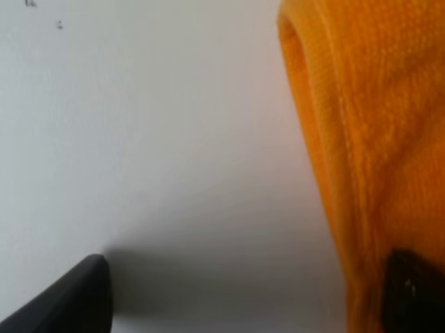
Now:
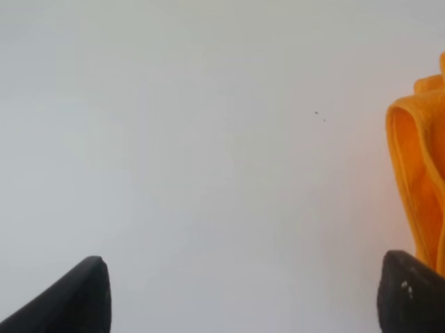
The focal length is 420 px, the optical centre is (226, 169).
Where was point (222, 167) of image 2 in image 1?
out of view
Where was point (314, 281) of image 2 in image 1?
out of view
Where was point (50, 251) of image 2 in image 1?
out of view
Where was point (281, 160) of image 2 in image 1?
out of view
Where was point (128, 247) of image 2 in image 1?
out of view
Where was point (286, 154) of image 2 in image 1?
out of view
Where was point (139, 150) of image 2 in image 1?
out of view
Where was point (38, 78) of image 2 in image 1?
out of view
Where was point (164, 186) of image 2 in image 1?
out of view
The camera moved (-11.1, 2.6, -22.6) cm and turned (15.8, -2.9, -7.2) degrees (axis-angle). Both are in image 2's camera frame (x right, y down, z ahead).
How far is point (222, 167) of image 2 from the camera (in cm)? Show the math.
Match in image 1: out of view, so can't triangulate
Depth: about 33.6 cm
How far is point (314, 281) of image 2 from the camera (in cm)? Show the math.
Match in image 1: out of view, so can't triangulate
Depth: about 32.5 cm
